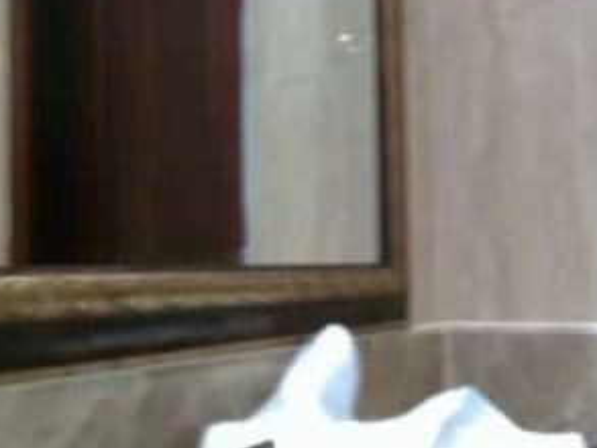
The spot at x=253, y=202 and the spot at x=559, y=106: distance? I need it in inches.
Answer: 20.7in
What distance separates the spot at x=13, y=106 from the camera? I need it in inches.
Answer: 61.1in
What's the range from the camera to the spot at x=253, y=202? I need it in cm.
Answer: 108.8cm
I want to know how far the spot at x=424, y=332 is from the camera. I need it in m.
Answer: 0.747m
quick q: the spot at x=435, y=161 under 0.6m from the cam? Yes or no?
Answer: no
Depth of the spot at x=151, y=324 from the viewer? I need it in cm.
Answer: 47.9cm
